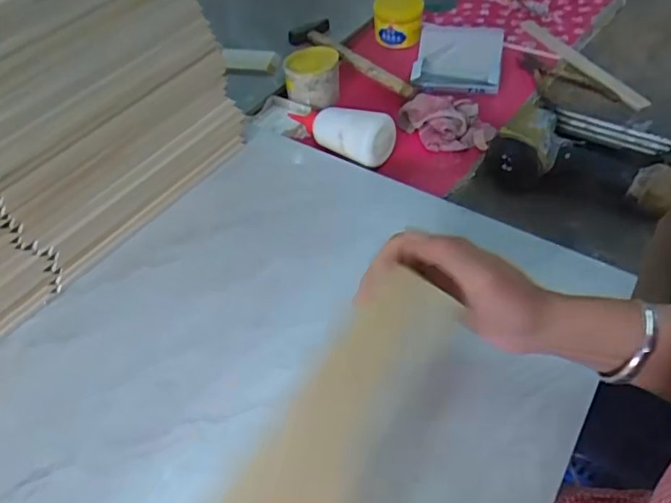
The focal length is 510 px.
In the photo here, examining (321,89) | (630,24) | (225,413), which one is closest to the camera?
(225,413)

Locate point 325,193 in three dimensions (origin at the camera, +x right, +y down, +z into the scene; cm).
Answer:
(-1.1, -6.7, 59.1)

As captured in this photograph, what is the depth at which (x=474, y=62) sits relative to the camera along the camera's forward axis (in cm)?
74.8

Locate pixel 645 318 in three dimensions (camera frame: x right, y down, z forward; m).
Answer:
(0.209, 0.045, 0.345)

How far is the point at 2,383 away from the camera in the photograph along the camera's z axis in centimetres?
45.0

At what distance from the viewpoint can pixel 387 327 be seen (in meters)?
0.354

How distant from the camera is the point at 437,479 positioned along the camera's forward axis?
0.367 metres

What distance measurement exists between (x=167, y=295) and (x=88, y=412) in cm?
12.2

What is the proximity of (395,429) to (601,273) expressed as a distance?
0.274 metres

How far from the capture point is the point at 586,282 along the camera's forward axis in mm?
502

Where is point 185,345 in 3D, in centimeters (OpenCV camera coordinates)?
(-13.4, 8.4, 45.9)

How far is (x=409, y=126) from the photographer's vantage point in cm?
68.4

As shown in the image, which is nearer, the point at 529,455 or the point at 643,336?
the point at 643,336

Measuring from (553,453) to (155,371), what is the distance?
0.330m

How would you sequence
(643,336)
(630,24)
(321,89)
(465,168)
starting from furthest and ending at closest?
(630,24), (321,89), (465,168), (643,336)

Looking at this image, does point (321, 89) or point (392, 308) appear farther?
point (321, 89)

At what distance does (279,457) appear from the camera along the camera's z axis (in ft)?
1.174

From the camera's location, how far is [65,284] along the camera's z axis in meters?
0.521

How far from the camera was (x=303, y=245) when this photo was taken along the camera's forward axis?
0.545 metres

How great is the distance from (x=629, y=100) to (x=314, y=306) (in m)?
0.512

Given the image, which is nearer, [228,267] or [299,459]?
[299,459]

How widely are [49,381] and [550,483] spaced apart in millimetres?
417

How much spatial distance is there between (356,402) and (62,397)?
0.257 meters
